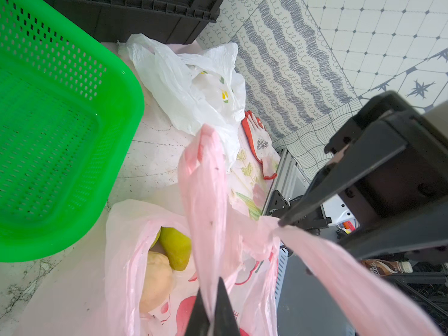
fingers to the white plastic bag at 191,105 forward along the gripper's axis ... 322 millimetres
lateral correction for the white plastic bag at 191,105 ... 38 millimetres left
